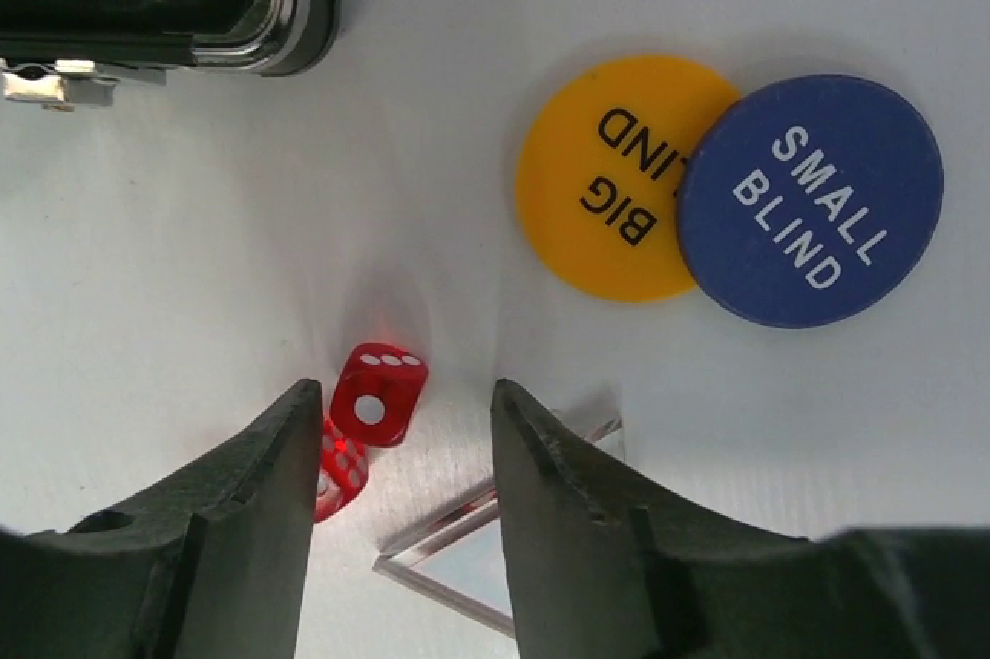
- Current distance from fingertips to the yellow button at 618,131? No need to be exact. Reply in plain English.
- It measures 70 mm.
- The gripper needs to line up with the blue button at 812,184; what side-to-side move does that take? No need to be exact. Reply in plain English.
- About 75 mm right, I think.
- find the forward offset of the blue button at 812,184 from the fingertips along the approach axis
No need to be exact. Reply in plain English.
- Approx. 14 mm.
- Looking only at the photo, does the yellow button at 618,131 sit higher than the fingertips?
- Yes.
